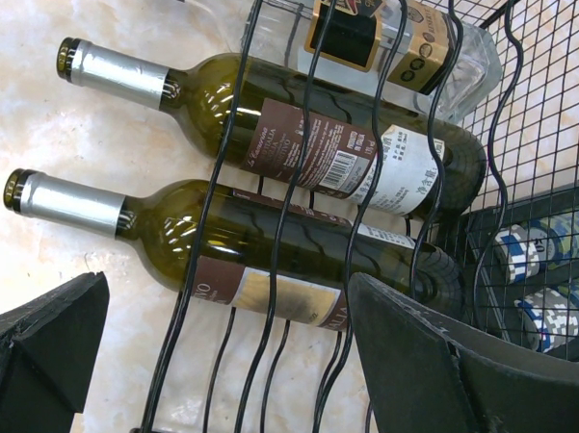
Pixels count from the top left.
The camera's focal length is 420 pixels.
Rotate this picture by 180°. Which side is the wine bottle at [154, 221] on relative to the brown label at [338, 159], left or right? -> right
If the brown label at [338, 159] were slid straight toward the wine bottle at [154, 221], would it move left or right across the image? -> left
